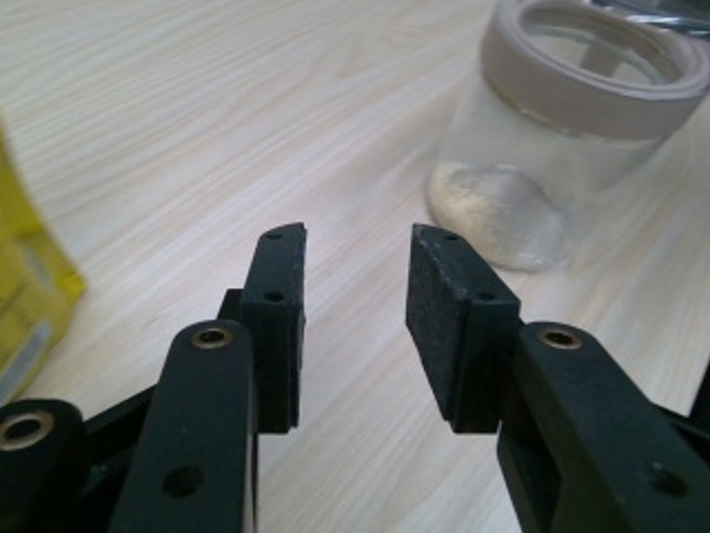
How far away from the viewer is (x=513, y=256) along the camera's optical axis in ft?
0.756

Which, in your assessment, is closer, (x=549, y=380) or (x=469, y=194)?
(x=549, y=380)

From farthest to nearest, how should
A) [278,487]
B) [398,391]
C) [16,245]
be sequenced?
[398,391]
[278,487]
[16,245]

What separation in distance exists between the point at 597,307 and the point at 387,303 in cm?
9.8

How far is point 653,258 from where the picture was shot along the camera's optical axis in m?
0.251

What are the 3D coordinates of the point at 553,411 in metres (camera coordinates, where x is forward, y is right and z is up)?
(0.064, 0.026, -0.019)

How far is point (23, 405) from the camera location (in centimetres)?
6.1

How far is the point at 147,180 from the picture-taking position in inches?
9.04

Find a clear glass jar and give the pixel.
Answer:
(569, 145)

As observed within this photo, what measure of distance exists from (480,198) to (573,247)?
0.210 feet

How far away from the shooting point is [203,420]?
0.057 meters

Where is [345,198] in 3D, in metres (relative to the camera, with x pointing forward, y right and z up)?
(0.243, -0.005, 0.034)

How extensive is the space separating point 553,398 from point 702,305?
8.70 inches

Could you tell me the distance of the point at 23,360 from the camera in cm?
15.0

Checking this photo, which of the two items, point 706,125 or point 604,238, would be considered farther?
point 706,125

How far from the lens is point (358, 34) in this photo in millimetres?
346

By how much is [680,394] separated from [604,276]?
6.0 cm

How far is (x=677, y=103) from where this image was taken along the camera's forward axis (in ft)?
0.534
